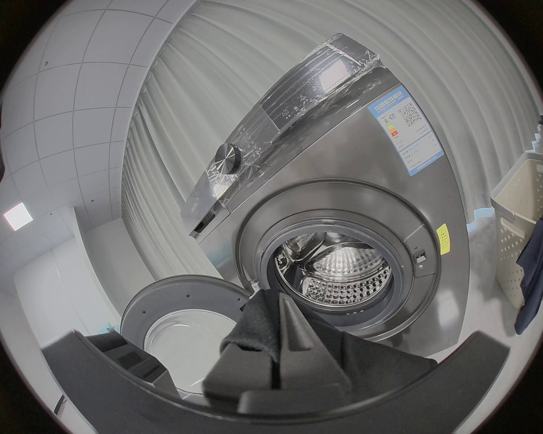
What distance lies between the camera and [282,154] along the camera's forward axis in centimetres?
22.3

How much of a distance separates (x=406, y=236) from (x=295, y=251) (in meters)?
0.503

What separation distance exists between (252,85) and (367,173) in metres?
0.893

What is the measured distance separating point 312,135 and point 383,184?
0.124 m

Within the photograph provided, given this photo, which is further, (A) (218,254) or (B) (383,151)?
(A) (218,254)

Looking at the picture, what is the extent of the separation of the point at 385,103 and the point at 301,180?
169 mm

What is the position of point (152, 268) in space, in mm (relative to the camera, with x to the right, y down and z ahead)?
(-2714, 1178, 2651)

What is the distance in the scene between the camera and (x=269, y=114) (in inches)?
8.15

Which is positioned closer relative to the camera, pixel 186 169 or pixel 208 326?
pixel 208 326

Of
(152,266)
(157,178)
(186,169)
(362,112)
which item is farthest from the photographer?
(152,266)

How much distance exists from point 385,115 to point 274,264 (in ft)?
1.364

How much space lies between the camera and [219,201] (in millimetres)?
311

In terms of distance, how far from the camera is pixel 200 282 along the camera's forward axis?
0.331 meters

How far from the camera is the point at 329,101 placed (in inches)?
6.35

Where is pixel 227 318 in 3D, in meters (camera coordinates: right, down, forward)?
(-0.116, 0.266, 0.329)

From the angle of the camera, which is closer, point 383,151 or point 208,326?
point 383,151

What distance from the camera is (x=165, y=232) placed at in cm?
164.2

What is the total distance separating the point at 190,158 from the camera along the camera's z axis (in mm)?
1027

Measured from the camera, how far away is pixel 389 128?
0.474ft

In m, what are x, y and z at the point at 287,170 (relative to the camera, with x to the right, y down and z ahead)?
(0.024, -0.074, 0.231)

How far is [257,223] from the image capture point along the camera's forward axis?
1.014ft

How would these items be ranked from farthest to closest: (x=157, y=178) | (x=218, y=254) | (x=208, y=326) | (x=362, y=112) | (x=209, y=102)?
(x=157, y=178) → (x=209, y=102) → (x=218, y=254) → (x=208, y=326) → (x=362, y=112)

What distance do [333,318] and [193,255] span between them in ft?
4.980
